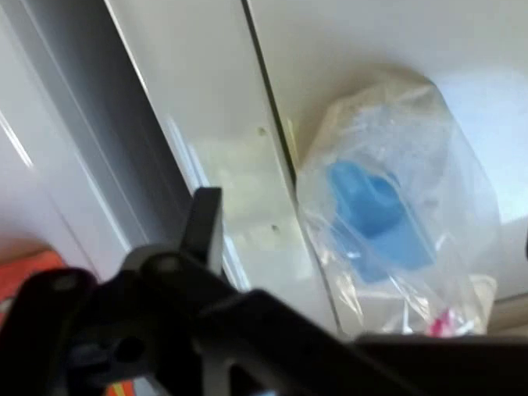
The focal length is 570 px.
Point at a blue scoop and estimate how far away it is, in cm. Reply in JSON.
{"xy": [374, 221], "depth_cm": 41.2}
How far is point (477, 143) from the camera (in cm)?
46.7
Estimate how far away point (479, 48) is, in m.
0.416
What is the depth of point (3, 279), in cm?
45.8
